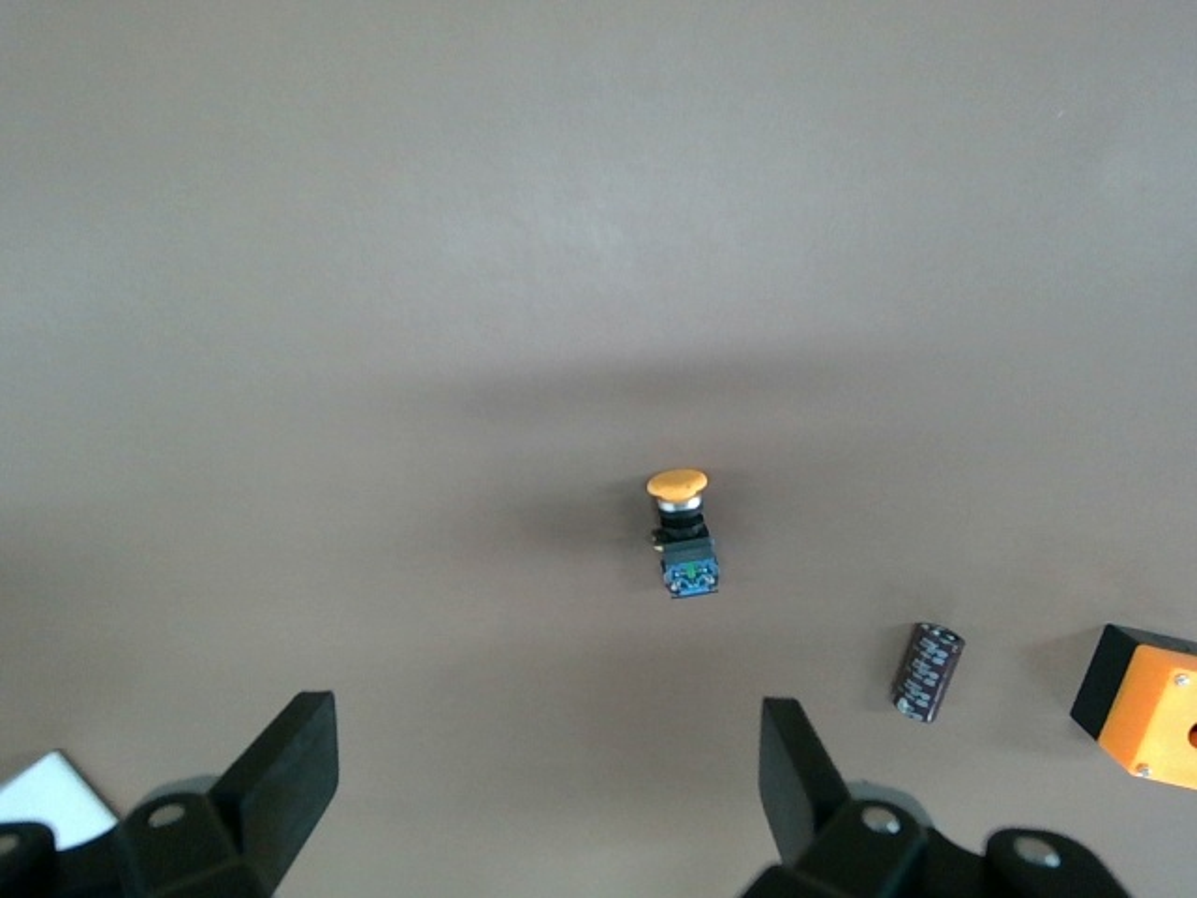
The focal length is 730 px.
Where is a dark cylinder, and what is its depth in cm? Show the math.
Position in the image: (930, 668)
Opposite edges: (908, 717), (942, 626)
Apparent span = √((942 - 908)² + (717 - 626)²) = 97 px
Real span ≈ 6.7 cm
Depth = focal length · real span / apparent span = 730 · 6.7 / 97 = 50.4 cm
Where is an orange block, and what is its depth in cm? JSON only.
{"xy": [1145, 704], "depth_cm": 45.5}
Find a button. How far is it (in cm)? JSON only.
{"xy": [685, 532], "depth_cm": 46.9}
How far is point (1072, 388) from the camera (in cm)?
46.7
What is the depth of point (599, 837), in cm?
55.0
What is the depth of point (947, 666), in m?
0.48
